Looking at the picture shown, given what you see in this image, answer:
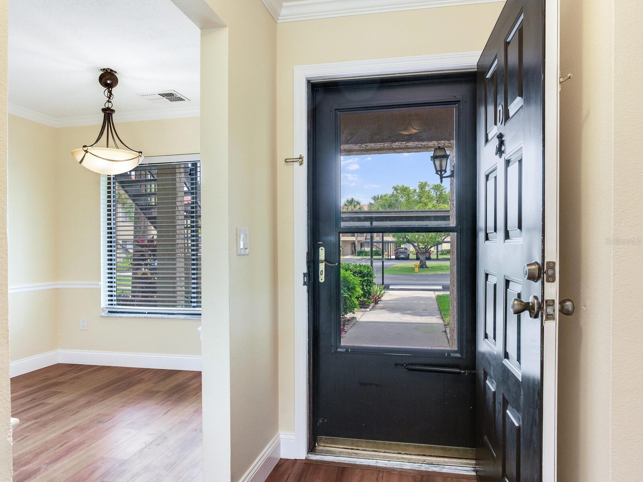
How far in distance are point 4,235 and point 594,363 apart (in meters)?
1.42

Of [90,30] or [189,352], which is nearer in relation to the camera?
[90,30]

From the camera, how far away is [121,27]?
2.47 meters

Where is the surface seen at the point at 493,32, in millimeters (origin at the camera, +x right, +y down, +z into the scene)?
(724, -876, 1746)

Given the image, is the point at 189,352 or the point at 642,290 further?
the point at 189,352

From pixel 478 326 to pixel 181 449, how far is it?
1.84m

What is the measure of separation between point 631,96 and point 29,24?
2954 mm

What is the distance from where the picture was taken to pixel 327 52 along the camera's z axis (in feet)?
7.38

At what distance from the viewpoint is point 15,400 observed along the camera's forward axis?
3.22 m

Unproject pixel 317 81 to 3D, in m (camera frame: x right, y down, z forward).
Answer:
(-0.02, -0.89, 2.32)

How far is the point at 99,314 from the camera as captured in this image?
4.14m

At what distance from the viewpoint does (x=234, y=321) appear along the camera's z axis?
174cm

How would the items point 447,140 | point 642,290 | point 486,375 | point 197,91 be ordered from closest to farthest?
point 642,290 < point 486,375 < point 447,140 < point 197,91

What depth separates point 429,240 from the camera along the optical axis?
7.47ft

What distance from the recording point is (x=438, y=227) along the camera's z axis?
2260 millimetres

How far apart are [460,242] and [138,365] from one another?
11.0 feet

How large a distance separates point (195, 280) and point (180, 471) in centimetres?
201

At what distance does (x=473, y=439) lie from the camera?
2219 mm

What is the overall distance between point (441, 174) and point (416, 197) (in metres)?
0.18

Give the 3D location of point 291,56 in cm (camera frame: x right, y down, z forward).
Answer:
(-17, -102, 229)

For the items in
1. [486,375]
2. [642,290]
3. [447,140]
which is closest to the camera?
[642,290]

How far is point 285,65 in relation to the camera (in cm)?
229

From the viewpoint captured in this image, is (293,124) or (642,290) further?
(293,124)
